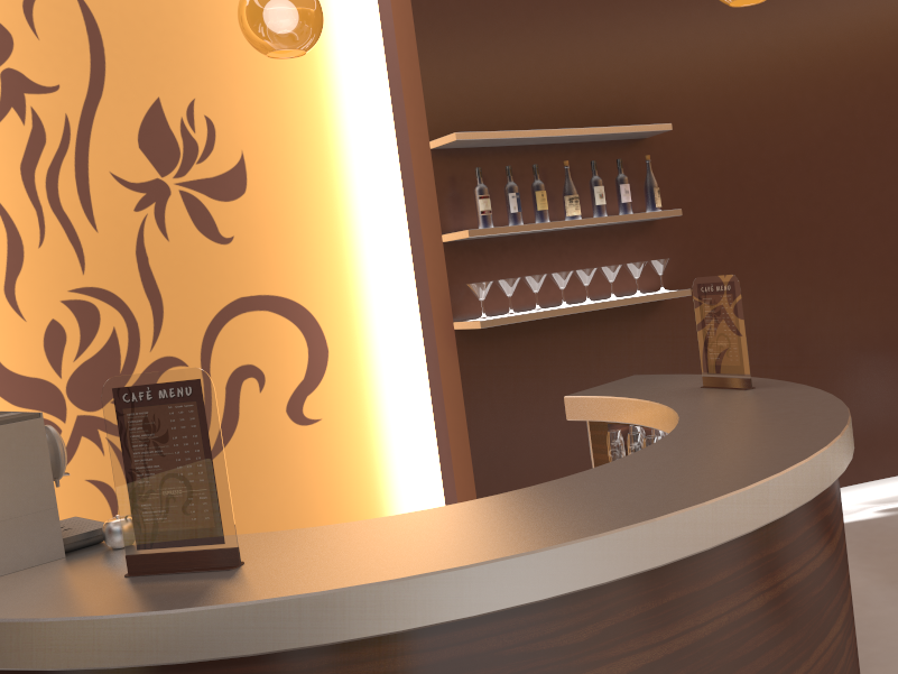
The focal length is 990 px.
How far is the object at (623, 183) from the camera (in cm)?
518.2
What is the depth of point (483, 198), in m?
4.699
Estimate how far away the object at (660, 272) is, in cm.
530.5
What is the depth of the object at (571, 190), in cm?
502.8
